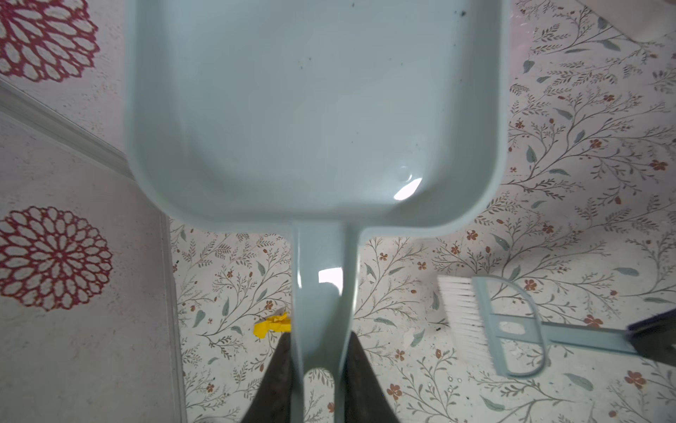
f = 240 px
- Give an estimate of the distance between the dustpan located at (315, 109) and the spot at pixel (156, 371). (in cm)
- ~58.7 centimetres
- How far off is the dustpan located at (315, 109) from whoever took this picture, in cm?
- ~9.1 centimetres
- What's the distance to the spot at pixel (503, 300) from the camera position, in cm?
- ~34.9 centimetres
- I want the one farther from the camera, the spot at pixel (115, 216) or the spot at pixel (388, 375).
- the spot at pixel (115, 216)
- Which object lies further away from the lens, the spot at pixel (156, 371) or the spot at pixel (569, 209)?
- the spot at pixel (156, 371)
